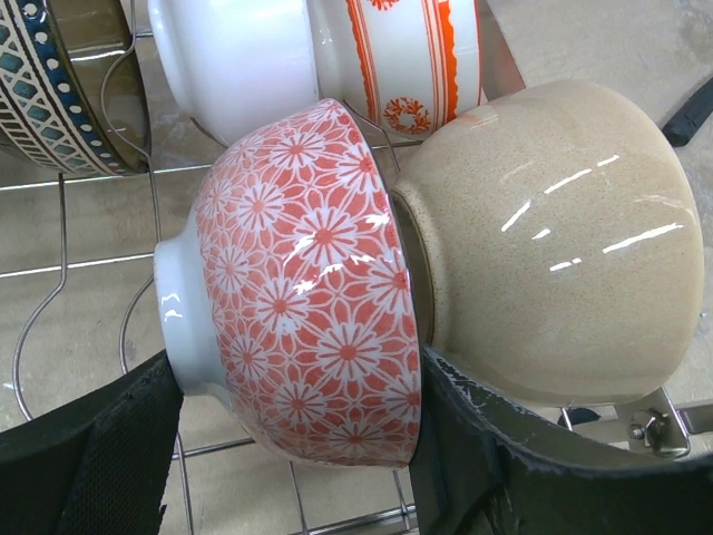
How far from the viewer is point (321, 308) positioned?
100mm

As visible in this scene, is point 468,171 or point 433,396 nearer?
point 433,396

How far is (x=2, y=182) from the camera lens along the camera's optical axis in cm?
24.2

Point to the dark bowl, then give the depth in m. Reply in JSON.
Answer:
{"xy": [13, 66], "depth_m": 0.136}

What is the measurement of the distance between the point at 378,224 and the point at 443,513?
61 mm

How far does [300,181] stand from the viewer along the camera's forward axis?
0.347 ft

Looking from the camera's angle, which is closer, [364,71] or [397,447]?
[397,447]

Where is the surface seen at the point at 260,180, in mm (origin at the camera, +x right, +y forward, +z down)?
(-22, 109, -20)

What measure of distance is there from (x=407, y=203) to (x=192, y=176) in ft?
0.53

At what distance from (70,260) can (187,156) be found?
0.09 m

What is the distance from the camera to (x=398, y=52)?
0.18m

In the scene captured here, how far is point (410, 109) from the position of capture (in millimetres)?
197

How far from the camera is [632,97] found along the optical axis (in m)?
0.35

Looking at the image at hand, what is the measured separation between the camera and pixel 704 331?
0.29m

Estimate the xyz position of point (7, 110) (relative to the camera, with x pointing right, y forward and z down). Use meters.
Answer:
(-0.112, 0.146, -0.050)

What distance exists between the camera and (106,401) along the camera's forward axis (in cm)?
9.1

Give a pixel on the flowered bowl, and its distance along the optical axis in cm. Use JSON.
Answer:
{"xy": [315, 278], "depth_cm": 10.0}

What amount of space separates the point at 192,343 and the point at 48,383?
0.15 metres

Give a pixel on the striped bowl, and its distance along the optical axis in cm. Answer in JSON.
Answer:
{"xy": [411, 51], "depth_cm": 17.9}

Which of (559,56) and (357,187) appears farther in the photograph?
(559,56)
